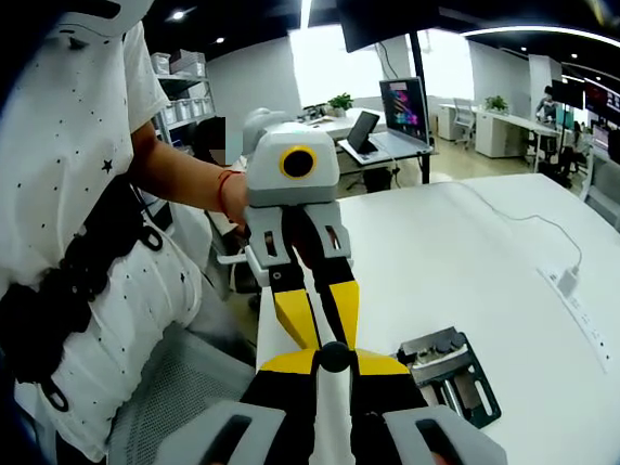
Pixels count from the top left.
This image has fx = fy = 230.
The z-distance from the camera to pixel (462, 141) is 10.4 ft.
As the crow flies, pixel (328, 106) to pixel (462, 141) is 8.0 ft.
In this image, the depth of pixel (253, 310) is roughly 4.0 ft.
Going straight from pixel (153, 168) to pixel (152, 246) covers 0.5 ft.
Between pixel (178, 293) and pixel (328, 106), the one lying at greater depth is pixel (328, 106).
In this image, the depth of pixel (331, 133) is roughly 6.2 ft.
